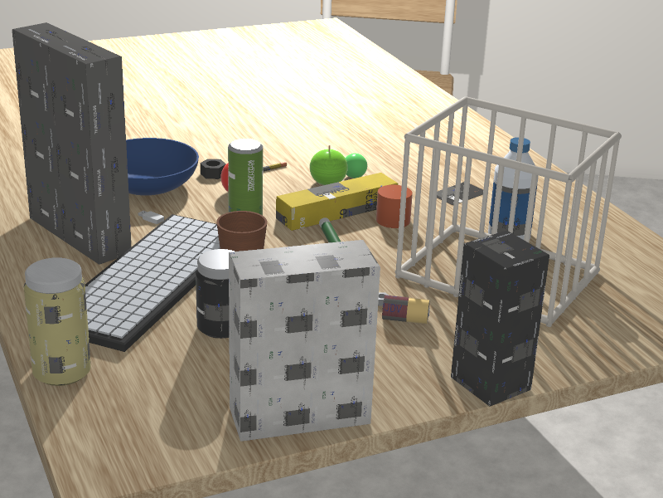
[INFO] d(the ball at (355, 165), pixel (232, 171)): 0.28m
[INFO] d(the jar at (57, 321), the box at (74, 139)): 0.36m
[INFO] d(pixel (450, 124), pixel (21, 247)): 0.66m
[INFO] d(pixel (6, 51), pixel (323, 312)): 1.51m
[INFO] d(pixel (6, 41), pixel (346, 195)): 2.71m
